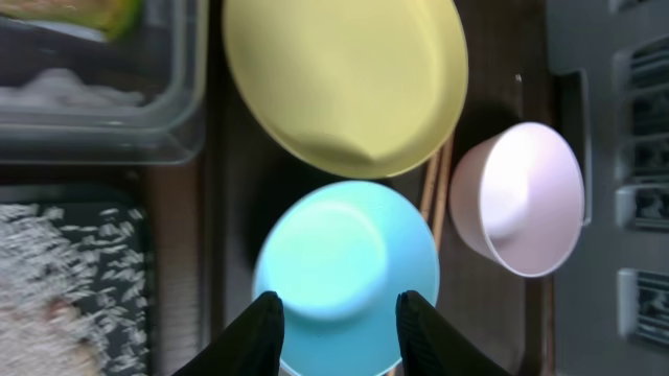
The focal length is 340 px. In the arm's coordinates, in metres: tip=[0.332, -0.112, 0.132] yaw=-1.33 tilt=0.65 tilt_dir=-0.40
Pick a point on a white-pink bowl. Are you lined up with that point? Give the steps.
White-pink bowl: at (516, 187)
Spot straight below the gripper: (260, 258)
Offset right in the image ≈ 0.237 m
Offset up in the image ≈ 0.048 m
Image right, in the arm's axes = (cos(yaw), sin(yaw)) = (cos(-1.33), sin(-1.33)) = (0.238, -0.971)
Image up, in the arm's axes = (-sin(yaw), cos(yaw)) = (0.971, 0.238)
Move = offset right × image right + offset up × image up = 0.237 × (0.238, -0.971) + 0.048 × (0.971, 0.238) = (0.103, -0.219) m
Target = tip + move = (0.332, -0.112) + (0.103, -0.219) = (0.435, -0.331) m
Length of the move = √(0.103² + (-0.219)²) = 0.242 m
Lined up (within 0.02 m)? 0.242 ≥ 0.02, so no
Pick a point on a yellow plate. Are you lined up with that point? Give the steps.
Yellow plate: at (349, 66)
Spot straight below the gripper: (260, 258)
Offset right in the image ≈ 0.070 m
Offset up in the image ≈ 0.132 m
Image right, in the arm's axes = (cos(yaw), sin(yaw)) = (cos(-1.33), sin(-1.33)) = (0.238, -0.971)
Image up, in the arm's axes = (-sin(yaw), cos(yaw)) = (0.971, 0.238)
Move = offset right × image right + offset up × image up = 0.070 × (0.238, -0.971) + 0.132 × (0.971, 0.238) = (0.145, -0.037) m
Target = tip + move = (0.332, -0.112) + (0.145, -0.037) = (0.477, -0.149) m
Length of the move = √(0.145² + (-0.037)²) = 0.150 m
Lined up (within 0.02 m)? 0.150 ≥ 0.02, so no
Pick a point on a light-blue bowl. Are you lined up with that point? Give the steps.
Light-blue bowl: at (347, 255)
Spot straight below the gripper: (260, 258)
Offset right in the image ≈ 0.070 m
Offset up in the image ≈ -0.006 m
Image right, in the arm's axes = (cos(yaw), sin(yaw)) = (cos(-1.33), sin(-1.33)) = (0.238, -0.971)
Image up, in the arm's axes = (-sin(yaw), cos(yaw)) = (0.971, 0.238)
Move = offset right × image right + offset up × image up = 0.070 × (0.238, -0.971) + (-0.006) × (0.971, 0.238) = (0.011, -0.069) m
Target = tip + move = (0.332, -0.112) + (0.011, -0.069) = (0.343, -0.181) m
Length of the move = √(0.011² + (-0.069)²) = 0.070 m
Lined up (within 0.02 m)? 0.070 ≥ 0.02, so no
